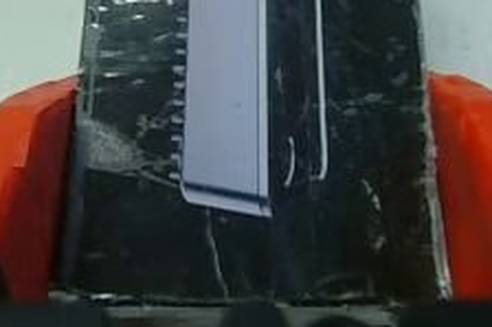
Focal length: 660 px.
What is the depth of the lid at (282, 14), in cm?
11.5
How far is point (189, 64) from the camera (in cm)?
11.2
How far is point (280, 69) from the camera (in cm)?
11.2
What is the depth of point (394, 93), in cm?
11.1
